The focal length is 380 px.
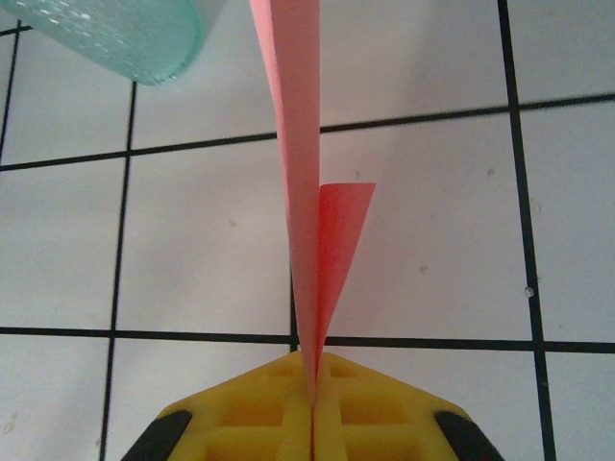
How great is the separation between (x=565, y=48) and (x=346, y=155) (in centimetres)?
10.4

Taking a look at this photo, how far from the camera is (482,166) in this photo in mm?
163

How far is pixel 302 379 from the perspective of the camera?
7.7 cm

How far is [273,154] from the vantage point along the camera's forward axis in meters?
0.191

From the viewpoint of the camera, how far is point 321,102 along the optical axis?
18.9cm

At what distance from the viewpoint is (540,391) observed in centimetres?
14.4

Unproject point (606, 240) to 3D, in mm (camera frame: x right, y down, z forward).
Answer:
(117, 3, 146)

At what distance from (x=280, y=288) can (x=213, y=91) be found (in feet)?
0.375

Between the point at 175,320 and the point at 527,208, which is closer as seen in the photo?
the point at 527,208

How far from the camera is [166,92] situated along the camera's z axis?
0.217 metres

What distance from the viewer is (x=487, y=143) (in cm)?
16.4

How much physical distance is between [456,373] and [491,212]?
6.8 cm

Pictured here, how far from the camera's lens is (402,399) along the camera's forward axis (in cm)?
6.9

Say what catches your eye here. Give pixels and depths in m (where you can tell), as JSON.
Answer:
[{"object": "teal plastic cup", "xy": [116, 33], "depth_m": 0.173}, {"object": "folded salmon-pink paper sheet", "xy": [300, 173]}]

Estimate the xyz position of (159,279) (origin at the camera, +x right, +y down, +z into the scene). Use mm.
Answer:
(-76, 25, 197)

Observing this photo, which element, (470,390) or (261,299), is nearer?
(470,390)

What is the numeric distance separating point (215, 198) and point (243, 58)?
0.260 feet

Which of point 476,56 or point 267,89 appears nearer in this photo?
point 476,56
